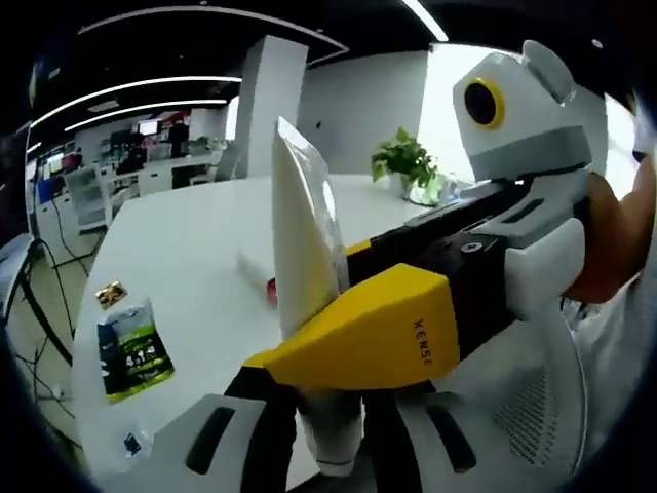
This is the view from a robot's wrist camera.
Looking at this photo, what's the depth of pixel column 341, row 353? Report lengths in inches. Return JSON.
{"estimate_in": 1.8}
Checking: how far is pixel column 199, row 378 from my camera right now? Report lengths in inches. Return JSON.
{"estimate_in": 6.9}
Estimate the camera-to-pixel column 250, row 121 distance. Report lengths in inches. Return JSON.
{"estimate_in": 91.6}
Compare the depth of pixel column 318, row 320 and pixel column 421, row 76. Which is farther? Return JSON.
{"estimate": "pixel column 421, row 76"}
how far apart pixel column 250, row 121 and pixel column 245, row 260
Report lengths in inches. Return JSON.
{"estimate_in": 106.7}
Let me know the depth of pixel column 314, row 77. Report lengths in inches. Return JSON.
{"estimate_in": 117.8}
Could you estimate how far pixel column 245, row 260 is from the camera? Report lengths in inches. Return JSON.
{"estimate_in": 13.7}
